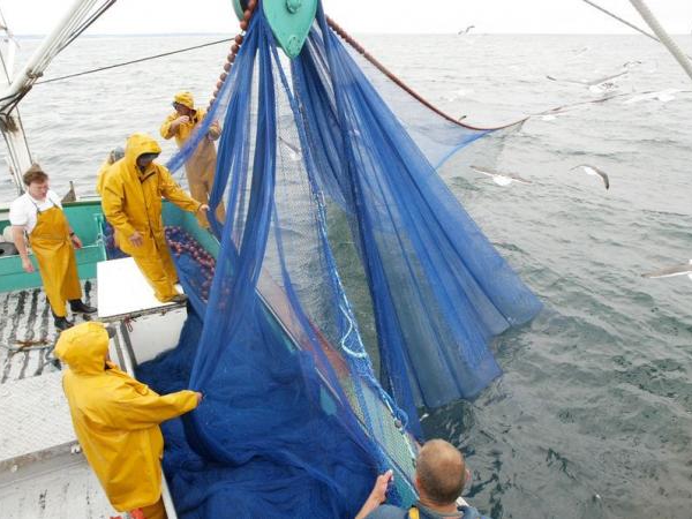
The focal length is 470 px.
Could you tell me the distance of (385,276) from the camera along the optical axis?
3.45m

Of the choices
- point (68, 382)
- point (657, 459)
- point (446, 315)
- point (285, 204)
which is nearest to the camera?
point (68, 382)

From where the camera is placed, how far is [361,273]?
381 centimetres

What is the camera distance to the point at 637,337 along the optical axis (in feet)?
20.4

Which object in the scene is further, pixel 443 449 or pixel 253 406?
pixel 253 406

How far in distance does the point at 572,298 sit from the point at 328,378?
528 cm

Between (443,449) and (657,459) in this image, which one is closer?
(443,449)

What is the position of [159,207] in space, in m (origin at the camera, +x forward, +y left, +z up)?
(4.24, 1.64, 0.46)

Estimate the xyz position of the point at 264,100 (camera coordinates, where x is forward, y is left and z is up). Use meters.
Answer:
(2.78, 0.47, 0.93)

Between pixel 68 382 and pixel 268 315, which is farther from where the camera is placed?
pixel 268 315

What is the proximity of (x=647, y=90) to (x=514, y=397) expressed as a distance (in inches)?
1023

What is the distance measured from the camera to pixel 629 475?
14.2 ft

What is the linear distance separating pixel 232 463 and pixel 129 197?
2.28 meters

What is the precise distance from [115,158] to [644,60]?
5385 cm

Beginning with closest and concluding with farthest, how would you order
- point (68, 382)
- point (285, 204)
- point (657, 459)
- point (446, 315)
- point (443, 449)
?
1. point (443, 449)
2. point (68, 382)
3. point (285, 204)
4. point (446, 315)
5. point (657, 459)

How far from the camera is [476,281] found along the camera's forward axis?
4061 millimetres

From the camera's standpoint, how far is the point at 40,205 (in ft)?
13.9

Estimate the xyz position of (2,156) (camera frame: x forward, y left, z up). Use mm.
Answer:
(18112, 12782, 3853)

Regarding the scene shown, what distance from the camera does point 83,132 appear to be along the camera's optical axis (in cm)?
2040

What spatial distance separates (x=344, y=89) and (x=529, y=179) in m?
10.2

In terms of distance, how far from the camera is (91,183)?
13.8 meters

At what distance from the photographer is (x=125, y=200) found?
158 inches

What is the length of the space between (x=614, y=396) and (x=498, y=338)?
4.62ft
